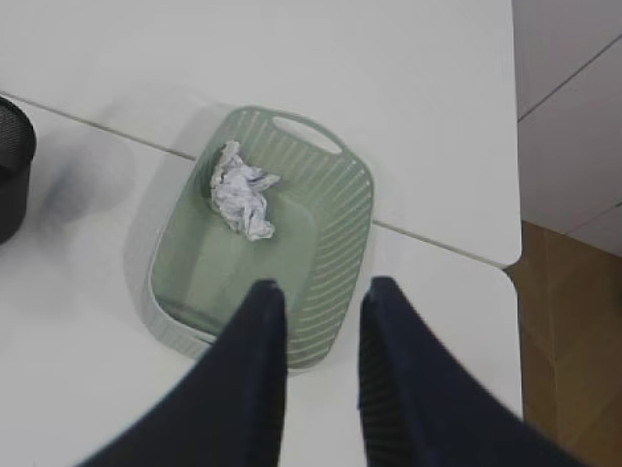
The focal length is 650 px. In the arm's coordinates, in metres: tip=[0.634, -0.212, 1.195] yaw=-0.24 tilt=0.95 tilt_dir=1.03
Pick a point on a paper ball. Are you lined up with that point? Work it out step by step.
Paper ball: pixel (242, 193)
Where the gripper would land if lowered vertically: (85, 442)
Error right in the image ~ 0.096 m
Error up in the image ~ 0.193 m
Image right, in the arm's axes = (cos(yaw), sin(yaw)) = (cos(-0.24), sin(-0.24)) = (0.971, -0.238)
Image up, in the arm's axes = (-sin(yaw), cos(yaw)) = (0.238, 0.971)
Move = error right * image right + error up * image up = 0.096 * (0.971, -0.238) + 0.193 * (0.238, 0.971) = (0.139, 0.165) m
Goal = tip + move = (0.634, -0.212) + (0.139, 0.165) = (0.773, -0.047) m
Distance to move = sqrt(0.139**2 + 0.165**2) = 0.216 m
Lined up (within 0.02 m)? 0.216 >= 0.02, so no
